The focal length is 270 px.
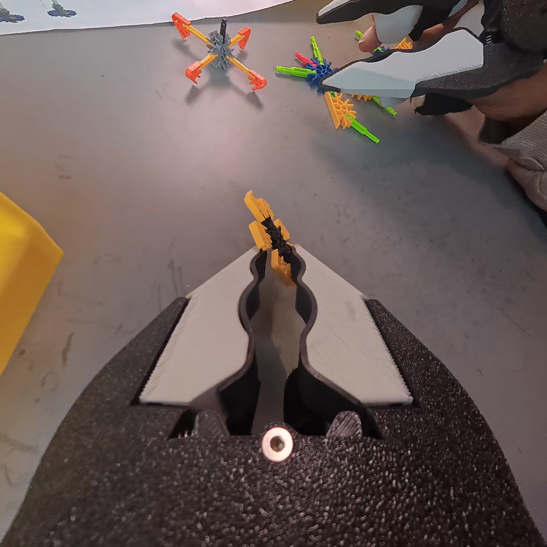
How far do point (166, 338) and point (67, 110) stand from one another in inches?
6.71

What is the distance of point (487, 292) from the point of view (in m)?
0.22

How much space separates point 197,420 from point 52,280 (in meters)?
0.12

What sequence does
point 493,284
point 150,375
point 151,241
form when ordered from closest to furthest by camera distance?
point 150,375 < point 151,241 < point 493,284

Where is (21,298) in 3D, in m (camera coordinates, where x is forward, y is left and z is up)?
(0.098, 0.089, -0.009)

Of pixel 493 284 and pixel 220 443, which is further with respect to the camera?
pixel 493 284

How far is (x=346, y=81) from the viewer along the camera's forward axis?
0.19 metres

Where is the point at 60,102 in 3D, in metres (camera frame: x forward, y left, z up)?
(0.165, 0.128, 0.103)

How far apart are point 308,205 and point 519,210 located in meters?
0.25

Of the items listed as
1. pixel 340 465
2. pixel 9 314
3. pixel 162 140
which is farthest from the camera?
pixel 162 140

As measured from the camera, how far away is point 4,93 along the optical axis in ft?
0.52

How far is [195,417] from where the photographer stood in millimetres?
63

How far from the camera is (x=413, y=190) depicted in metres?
0.24

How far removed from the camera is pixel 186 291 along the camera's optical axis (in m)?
0.15

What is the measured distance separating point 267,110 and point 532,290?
28.8 cm

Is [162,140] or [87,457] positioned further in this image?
[162,140]

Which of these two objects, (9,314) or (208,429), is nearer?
(208,429)

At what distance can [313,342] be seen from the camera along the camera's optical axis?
0.08 meters

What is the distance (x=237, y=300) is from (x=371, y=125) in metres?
0.24

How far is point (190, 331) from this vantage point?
0.274ft

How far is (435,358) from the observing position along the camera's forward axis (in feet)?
0.24

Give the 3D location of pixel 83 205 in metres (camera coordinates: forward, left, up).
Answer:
(0.150, 0.104, 0.037)

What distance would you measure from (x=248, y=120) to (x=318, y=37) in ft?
0.48
